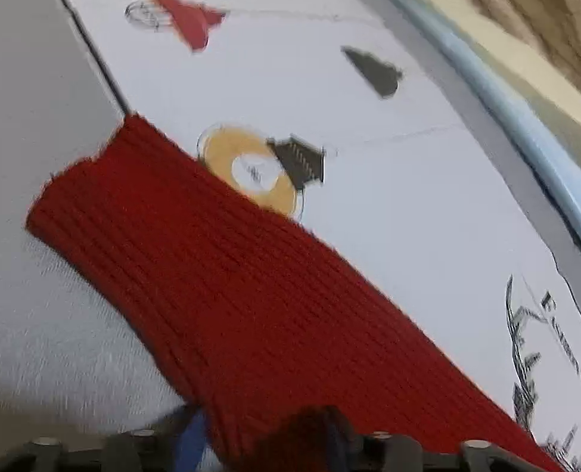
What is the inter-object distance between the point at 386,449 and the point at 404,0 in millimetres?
512

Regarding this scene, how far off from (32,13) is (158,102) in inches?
4.24

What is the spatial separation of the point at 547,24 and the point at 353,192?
0.527 meters

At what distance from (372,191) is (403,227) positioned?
26 millimetres

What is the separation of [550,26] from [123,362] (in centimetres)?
67.4

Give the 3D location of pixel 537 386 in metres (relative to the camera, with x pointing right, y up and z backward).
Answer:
(0.159, -0.088, -0.239)

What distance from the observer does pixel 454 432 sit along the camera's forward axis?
0.547 feet

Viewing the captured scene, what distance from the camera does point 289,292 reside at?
6.48 inches

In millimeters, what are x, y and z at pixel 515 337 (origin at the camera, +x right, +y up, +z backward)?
(143, -58, -250)

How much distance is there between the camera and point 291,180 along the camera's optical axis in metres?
0.220

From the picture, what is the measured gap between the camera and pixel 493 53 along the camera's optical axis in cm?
45.0

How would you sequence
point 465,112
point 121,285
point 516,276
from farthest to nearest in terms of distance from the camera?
point 465,112, point 516,276, point 121,285

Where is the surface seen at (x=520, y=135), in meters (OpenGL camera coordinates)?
(0.244, 0.116, -0.424)

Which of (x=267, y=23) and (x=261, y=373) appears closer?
(x=261, y=373)

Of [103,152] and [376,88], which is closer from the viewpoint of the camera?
[103,152]

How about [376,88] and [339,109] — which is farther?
[376,88]

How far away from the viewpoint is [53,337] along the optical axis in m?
0.130

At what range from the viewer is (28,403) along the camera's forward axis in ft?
0.376

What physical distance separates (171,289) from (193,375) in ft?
0.099

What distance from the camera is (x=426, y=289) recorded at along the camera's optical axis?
0.746ft

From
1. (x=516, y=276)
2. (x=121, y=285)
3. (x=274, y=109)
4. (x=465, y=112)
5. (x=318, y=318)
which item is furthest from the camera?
(x=465, y=112)

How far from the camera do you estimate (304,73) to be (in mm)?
280

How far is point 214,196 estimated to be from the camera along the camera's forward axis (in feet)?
0.565
